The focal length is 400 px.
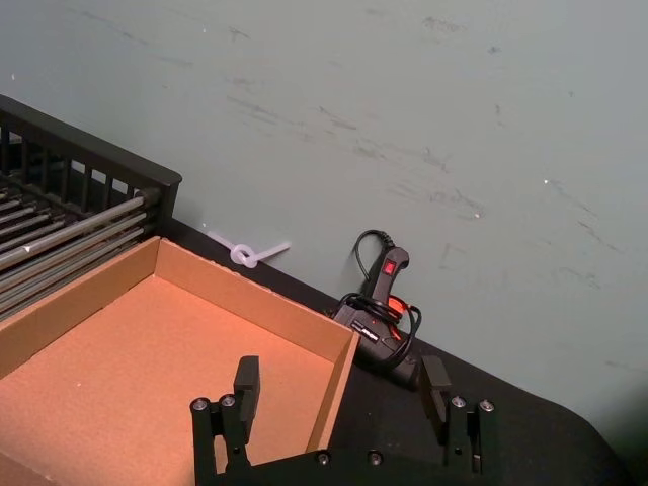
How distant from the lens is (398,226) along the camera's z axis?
39.5cm

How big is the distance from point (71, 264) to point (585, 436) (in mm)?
483

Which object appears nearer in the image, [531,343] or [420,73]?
[420,73]

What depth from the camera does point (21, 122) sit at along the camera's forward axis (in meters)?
0.360

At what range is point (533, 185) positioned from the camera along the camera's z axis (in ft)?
1.126

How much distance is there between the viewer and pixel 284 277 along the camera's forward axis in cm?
45.0

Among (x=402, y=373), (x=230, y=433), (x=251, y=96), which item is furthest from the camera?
(x=251, y=96)

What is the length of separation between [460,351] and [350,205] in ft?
0.645

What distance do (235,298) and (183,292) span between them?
51 mm

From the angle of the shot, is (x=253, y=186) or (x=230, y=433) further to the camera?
(x=253, y=186)

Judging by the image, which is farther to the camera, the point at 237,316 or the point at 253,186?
the point at 253,186

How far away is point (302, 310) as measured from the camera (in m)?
0.349

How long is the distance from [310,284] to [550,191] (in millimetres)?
254

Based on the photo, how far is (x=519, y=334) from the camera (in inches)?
15.67

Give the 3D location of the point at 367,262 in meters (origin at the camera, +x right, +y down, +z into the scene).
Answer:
(0.043, 0.014, 0.420)

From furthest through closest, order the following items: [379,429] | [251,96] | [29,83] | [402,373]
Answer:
1. [29,83]
2. [251,96]
3. [402,373]
4. [379,429]

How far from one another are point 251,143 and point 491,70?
23.2cm

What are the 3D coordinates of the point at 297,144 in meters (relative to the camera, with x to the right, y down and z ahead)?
(-0.029, -0.104, 0.396)

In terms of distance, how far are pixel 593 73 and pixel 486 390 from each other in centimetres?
29.7

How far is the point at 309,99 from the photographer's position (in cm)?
37.6

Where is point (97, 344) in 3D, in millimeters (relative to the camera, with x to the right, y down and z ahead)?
(-166, 70, 287)

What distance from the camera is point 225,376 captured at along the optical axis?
0.999 feet

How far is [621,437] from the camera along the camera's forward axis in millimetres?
395
